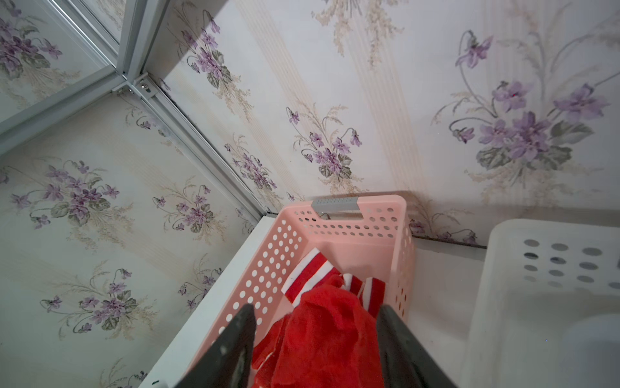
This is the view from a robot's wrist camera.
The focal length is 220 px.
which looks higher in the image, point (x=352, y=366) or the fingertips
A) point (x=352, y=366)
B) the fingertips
B

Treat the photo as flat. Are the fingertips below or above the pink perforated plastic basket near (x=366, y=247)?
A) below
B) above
A

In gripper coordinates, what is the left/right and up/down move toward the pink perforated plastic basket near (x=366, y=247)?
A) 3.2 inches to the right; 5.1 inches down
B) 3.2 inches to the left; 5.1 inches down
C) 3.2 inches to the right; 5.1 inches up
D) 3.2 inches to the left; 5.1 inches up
A

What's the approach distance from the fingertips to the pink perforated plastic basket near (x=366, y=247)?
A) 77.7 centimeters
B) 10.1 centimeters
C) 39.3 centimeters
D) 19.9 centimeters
D

